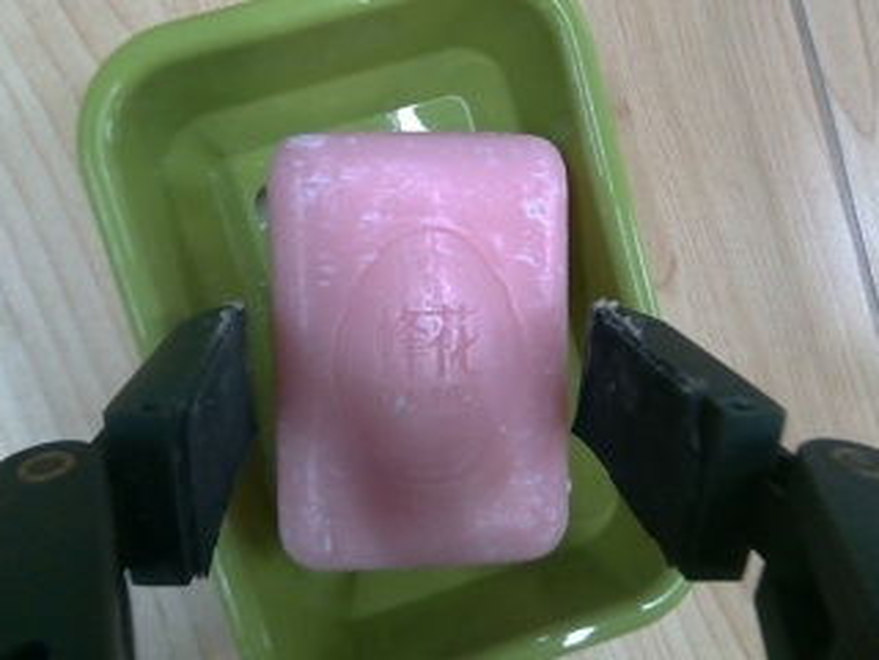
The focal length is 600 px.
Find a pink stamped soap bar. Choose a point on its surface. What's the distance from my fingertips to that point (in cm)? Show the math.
Where the fingertips would meet: pixel (430, 364), depth ≈ 11.2 cm
Pink stamped soap bar: pixel (421, 342), depth ≈ 8.2 cm
Forward = object depth − fingertip depth = 8.2 − 11.2 = -3.0 cm
Right of the fingertips ≈ -0.4 cm
Down from the fingertips ≈ -0.5 cm
Distance = √(forward² + right² + down²) = √((-3.0)² + (-0.4)² + (-0.5)²) = 3.1 cm
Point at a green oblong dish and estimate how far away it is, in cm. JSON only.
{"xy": [133, 125], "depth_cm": 10.1}
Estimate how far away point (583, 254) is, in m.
0.109
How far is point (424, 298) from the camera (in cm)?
8.2
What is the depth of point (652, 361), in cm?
7.7
